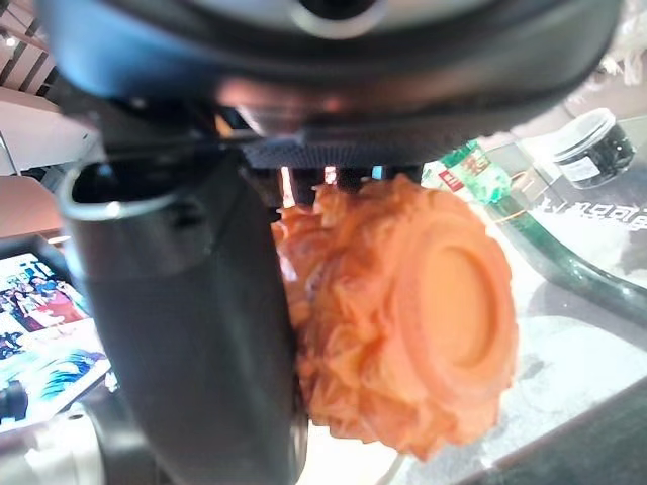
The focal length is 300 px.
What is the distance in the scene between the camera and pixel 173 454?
2.78 inches

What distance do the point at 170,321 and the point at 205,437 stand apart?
0.030m

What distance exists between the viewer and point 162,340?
0.202 feet

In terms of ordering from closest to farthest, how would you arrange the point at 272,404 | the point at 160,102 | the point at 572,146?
1. the point at 160,102
2. the point at 272,404
3. the point at 572,146

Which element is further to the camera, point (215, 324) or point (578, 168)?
point (578, 168)

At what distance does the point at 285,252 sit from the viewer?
0.085m

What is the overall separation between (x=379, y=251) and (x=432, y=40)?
4.4cm

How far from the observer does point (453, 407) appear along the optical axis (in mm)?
77

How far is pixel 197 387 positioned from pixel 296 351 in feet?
0.085

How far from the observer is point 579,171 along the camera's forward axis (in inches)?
12.94

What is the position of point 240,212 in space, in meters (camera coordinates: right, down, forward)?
(-0.017, -0.008, 0.062)

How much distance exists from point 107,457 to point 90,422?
2.1 centimetres

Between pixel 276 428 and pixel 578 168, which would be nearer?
pixel 276 428

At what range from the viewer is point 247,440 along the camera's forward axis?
2.81 inches

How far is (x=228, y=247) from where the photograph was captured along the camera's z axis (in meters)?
0.060

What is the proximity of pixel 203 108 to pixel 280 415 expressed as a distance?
71 millimetres

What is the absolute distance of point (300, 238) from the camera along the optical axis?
8.6 centimetres

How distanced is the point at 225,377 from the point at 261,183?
0.046 meters

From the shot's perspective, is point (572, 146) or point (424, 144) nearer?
point (424, 144)

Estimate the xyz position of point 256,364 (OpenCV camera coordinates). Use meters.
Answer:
(-0.015, 0.025, 0.070)

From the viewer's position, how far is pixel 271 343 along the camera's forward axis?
7.4 cm

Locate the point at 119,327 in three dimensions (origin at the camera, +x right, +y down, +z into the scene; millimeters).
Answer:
(-40, 15, 60)

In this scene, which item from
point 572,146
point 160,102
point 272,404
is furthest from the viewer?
point 572,146
